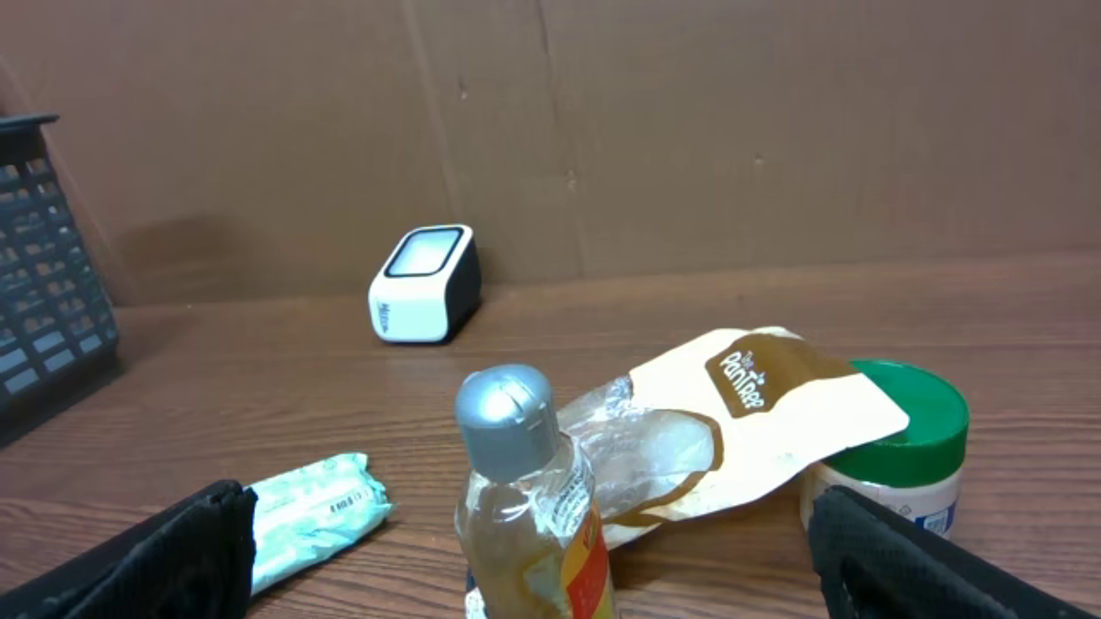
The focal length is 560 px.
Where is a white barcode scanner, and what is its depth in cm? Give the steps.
Pixel: (424, 282)
Opposite edges: (372, 283), (480, 283)
Apparent size = 480 - 372 = 108 px
Actual size: about 11.6 cm
Distance from the camera = focal length * actual size / apparent size = 560 * 11.6 / 108 = 60.1 cm
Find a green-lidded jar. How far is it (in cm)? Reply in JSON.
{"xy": [895, 437], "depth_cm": 23.1}
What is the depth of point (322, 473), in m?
0.37
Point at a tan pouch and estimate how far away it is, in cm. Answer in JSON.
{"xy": [756, 413], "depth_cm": 27.5}
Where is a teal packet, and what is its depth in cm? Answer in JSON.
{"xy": [319, 509], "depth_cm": 34.3}
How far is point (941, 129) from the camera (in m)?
0.49
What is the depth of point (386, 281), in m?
0.57
